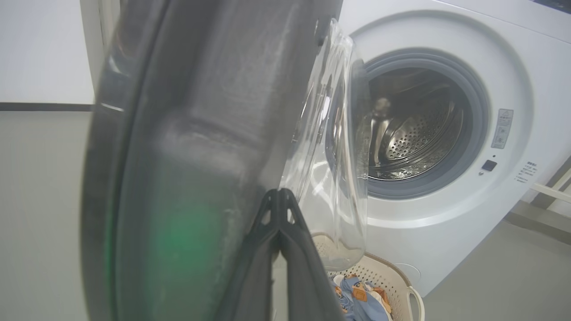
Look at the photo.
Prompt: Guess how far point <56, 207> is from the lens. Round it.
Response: About 66 cm.

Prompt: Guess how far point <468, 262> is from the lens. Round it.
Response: About 87 cm.

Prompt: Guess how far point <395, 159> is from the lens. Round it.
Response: About 54 cm.

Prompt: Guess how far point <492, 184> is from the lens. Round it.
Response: About 48 cm.

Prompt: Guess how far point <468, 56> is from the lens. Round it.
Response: About 40 cm.

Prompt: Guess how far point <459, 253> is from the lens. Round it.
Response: About 56 cm.

